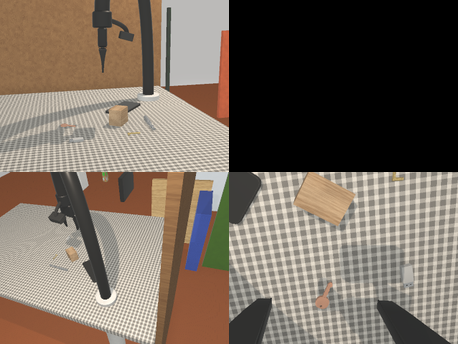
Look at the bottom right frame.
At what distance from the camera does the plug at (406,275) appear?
About 31.5 cm

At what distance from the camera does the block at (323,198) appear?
About 19.6 cm

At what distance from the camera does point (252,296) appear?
About 28.2 cm

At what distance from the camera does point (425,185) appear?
About 26.9 cm

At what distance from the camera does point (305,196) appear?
About 19.1 cm

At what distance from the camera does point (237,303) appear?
About 28.2 cm

